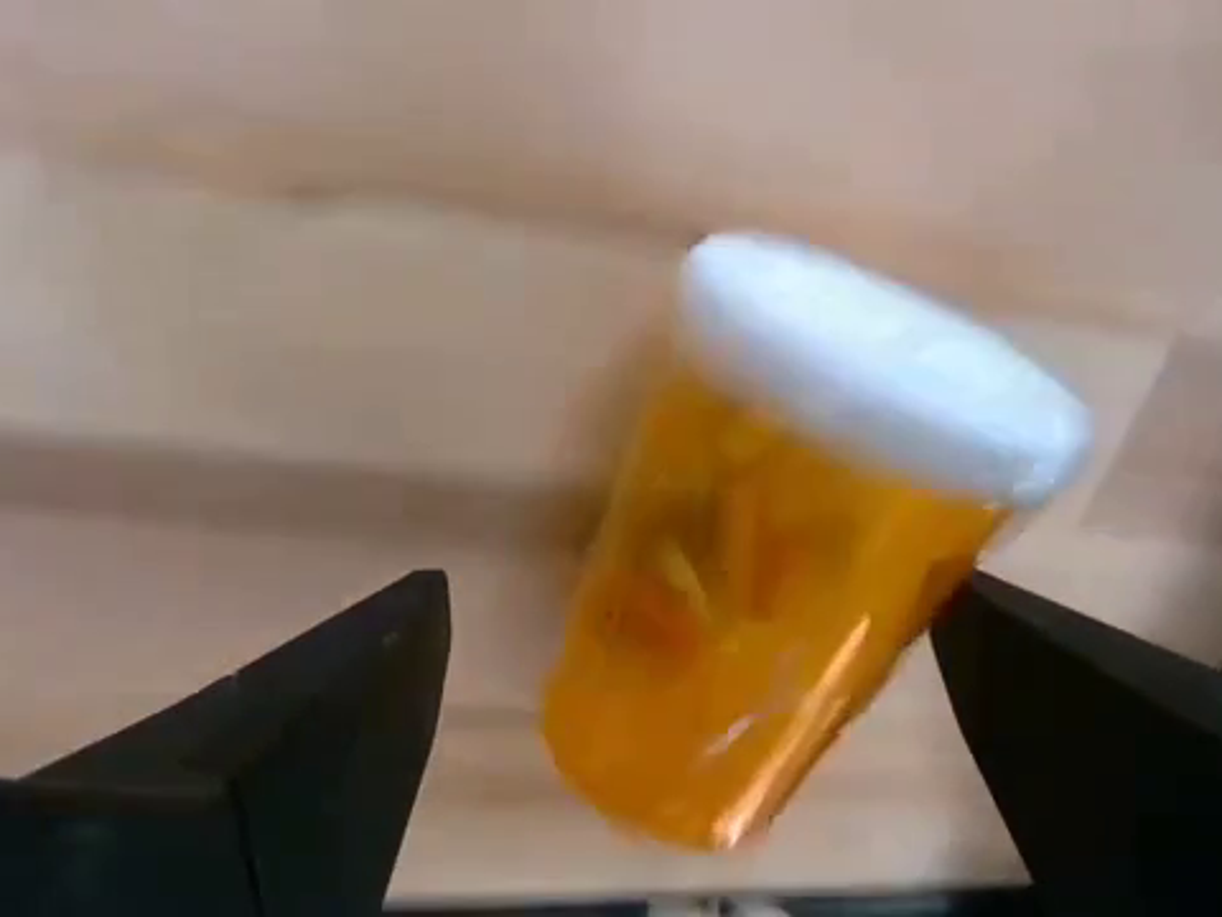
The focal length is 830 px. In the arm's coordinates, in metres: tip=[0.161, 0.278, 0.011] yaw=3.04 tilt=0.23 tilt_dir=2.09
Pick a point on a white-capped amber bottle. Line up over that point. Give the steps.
White-capped amber bottle: at (856, 429)
Spot straight below the gripper: (703, 597)
Error right in the image ≈ 0.014 m
Error up in the image ≈ 0.027 m
Image right, in the arm's axes = (cos(yaw), sin(yaw)) = (cos(3.04), sin(3.04)) = (-0.995, 0.101)
Image up, in the arm's axes = (-sin(yaw), cos(yaw)) = (-0.101, -0.995)
Move = error right × image right + error up × image up = 0.014 × (-0.995, 0.101) + 0.027 × (-0.101, -0.995) = (-0.017, -0.025) m
Goal = tip + move = (0.161, 0.278) + (-0.017, -0.025) = (0.144, 0.253) m
Distance to move = √((-0.017)² + (-0.025)²) = 0.030 m
Lined up before the move (within 0.02 m)? 0.030 ≥ 0.02, so no
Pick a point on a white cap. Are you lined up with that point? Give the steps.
White cap: at (902, 383)
Spot straight below the gripper: (703, 597)
Error right in the image ≈ 0.021 m
Error up in the image ≈ 0.030 m
Image right, in the arm's axes = (cos(yaw), sin(yaw)) = (cos(3.04), sin(3.04)) = (-0.995, 0.101)
Image up, in the arm's axes = (-sin(yaw), cos(yaw)) = (-0.101, -0.995)
Move = error right × image right + error up × image up = 0.021 × (-0.995, 0.101) + 0.030 × (-0.101, -0.995) = (-0.024, -0.028) m
Goal = tip + move = (0.161, 0.278) + (-0.024, -0.028) = (0.137, 0.250) m
Distance to move = √((-0.024)² + (-0.028)²) = 0.037 m
Lined up (within 0.02 m)? 0.037 ≥ 0.02, so no
